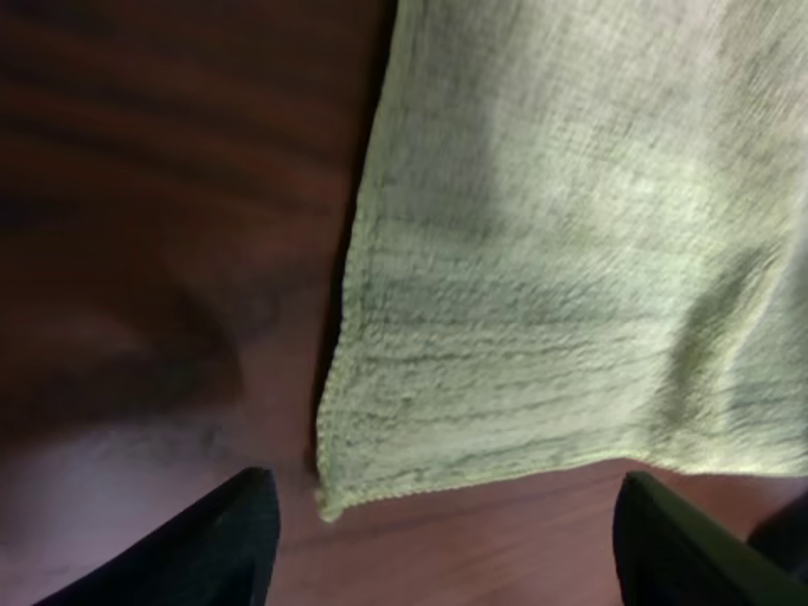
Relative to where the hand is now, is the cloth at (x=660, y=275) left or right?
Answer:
Hmm, right.
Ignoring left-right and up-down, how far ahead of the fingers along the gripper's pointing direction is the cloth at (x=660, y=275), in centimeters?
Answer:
Looks like 9.2 cm.
